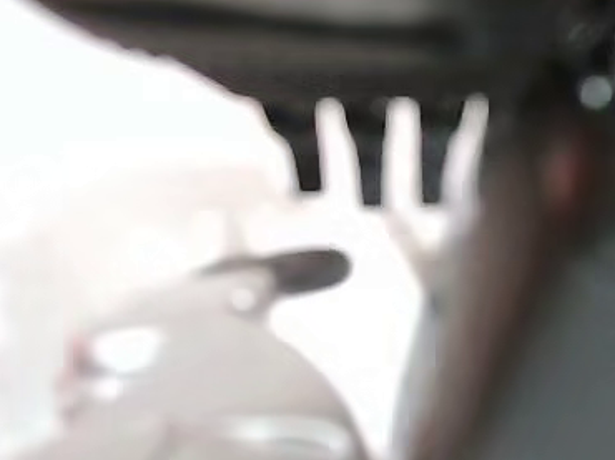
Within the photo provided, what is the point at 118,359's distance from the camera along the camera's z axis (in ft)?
0.56

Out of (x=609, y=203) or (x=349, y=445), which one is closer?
(x=609, y=203)

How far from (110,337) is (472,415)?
0.14m

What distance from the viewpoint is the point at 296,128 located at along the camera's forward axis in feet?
0.45

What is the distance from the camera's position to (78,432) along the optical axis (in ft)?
0.44

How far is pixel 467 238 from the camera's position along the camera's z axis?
0.06 metres

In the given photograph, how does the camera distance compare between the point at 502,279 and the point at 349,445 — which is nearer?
the point at 502,279

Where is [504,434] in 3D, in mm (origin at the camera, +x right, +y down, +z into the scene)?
(25, 27, 61)

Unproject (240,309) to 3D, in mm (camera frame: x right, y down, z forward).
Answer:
(-28, 35, 225)

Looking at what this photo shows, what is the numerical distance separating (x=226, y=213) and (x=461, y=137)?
0.49 metres

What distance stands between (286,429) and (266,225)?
19.00 inches

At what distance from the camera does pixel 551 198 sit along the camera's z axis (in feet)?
0.16

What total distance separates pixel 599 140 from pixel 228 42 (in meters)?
0.04

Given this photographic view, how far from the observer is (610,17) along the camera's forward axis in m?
0.05

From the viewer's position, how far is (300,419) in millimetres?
126

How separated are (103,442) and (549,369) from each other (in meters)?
0.12

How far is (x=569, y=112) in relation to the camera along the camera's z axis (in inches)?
1.92

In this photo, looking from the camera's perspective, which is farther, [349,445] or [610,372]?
[349,445]

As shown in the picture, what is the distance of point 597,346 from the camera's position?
0.163 feet

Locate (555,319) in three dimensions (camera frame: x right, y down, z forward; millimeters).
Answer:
(26, 10, 50)
